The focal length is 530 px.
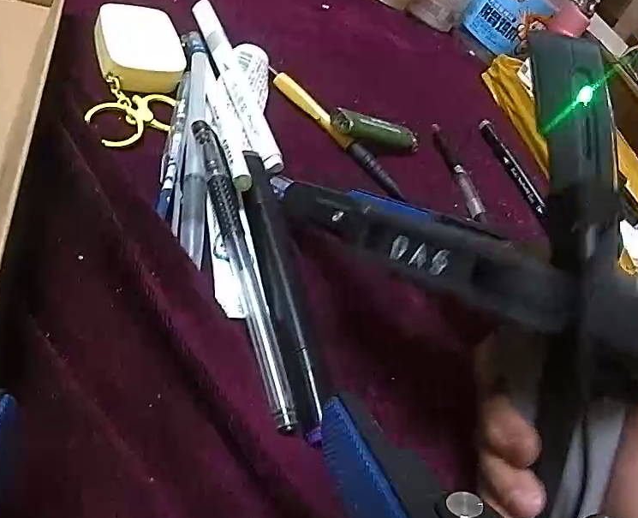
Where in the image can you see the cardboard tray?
(8, 146)

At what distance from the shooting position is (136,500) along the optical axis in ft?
0.483

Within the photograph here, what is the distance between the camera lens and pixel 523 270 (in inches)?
6.41

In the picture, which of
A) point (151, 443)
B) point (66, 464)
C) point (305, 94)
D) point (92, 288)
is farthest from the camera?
point (305, 94)

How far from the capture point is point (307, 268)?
0.843 ft

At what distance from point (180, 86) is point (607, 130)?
0.220 m

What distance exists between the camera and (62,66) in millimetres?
245

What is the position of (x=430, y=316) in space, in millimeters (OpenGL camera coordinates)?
(63, -31, -288)

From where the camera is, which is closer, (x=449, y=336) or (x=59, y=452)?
(x=59, y=452)

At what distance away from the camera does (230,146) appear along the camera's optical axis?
0.803ft

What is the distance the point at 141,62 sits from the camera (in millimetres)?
259

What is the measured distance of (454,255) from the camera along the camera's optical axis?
174 millimetres

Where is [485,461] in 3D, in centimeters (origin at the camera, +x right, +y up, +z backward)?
(7.6, -8.4, -20.8)

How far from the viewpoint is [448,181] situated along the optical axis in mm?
390

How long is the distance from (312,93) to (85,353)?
25.7 centimetres

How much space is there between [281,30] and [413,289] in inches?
9.60

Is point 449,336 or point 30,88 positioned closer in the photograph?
point 30,88

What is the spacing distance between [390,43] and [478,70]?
6.86 inches
